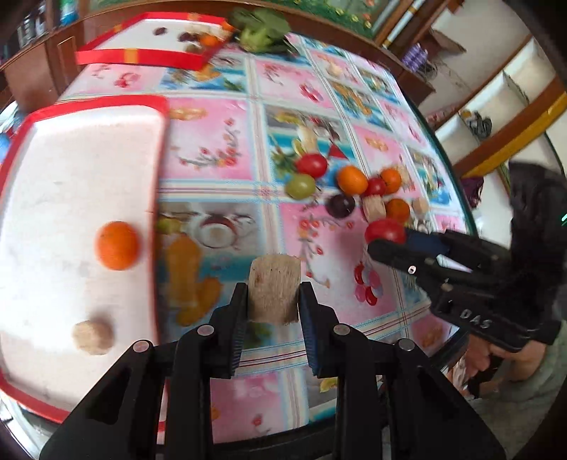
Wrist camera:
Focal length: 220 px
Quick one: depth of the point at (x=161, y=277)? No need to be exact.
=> approx. 15 cm
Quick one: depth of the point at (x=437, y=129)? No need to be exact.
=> approx. 104 cm
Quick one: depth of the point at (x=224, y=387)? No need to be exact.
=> approx. 13 cm
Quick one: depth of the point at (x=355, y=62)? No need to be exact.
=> approx. 44 cm
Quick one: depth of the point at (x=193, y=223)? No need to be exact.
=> approx. 17 cm
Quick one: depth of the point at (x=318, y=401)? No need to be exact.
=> approx. 14 cm
